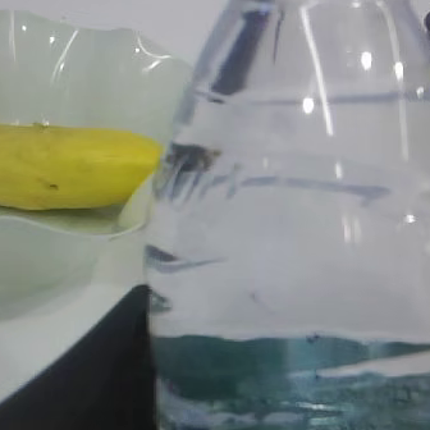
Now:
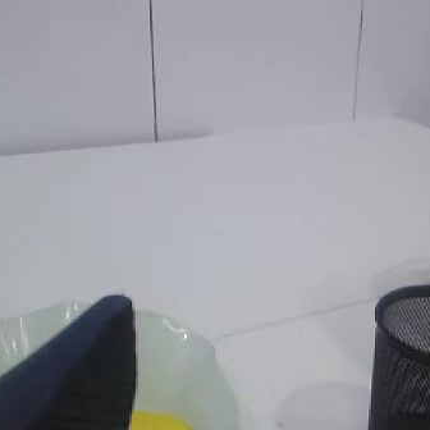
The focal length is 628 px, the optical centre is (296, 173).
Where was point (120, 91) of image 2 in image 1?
out of view
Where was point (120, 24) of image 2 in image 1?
out of view
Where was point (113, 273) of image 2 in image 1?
[78, 11]
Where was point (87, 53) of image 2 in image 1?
out of view
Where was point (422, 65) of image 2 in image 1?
out of view
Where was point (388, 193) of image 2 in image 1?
out of view
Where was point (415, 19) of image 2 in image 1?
out of view
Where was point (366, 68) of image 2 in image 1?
out of view
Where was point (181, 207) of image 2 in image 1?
out of view
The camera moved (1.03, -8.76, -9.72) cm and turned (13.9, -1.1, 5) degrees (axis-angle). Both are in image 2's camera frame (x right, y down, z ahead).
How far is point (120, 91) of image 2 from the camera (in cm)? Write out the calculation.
In image 1: out of view, so can't triangulate
Depth ≈ 101.1 cm
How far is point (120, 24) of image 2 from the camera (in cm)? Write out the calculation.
In image 1: out of view, so can't triangulate
Depth ≈ 97.6 cm
